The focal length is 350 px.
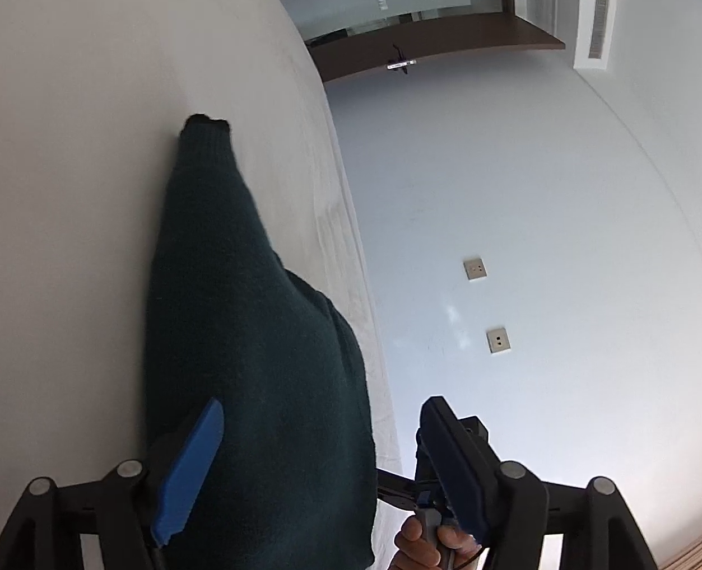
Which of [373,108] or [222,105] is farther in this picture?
[373,108]

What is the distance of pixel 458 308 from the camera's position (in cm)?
135.8

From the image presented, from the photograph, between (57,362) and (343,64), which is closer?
(57,362)

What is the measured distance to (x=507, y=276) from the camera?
52.74 inches

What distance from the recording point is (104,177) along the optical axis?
0.132 meters

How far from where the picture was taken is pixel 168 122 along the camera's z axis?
0.189 m

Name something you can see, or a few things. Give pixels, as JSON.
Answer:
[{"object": "white bed", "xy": [13, 201]}, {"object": "dark green knitted sweater", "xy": [254, 397]}]

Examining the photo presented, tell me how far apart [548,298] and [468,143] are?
0.856 m

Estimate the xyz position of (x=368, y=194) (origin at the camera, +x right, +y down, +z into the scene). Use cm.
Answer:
(9.0, -43.6, 162.5)

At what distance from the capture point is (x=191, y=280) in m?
0.142

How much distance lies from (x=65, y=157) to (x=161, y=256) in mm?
70

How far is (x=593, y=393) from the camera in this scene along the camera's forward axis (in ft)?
3.606

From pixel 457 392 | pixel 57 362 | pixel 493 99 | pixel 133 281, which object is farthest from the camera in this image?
pixel 493 99

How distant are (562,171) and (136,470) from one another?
1846 millimetres

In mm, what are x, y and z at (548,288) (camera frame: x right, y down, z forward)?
(826, 0, 1275)

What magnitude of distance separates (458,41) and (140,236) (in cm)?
225.3

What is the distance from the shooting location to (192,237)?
15.1cm

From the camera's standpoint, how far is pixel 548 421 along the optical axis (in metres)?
1.128
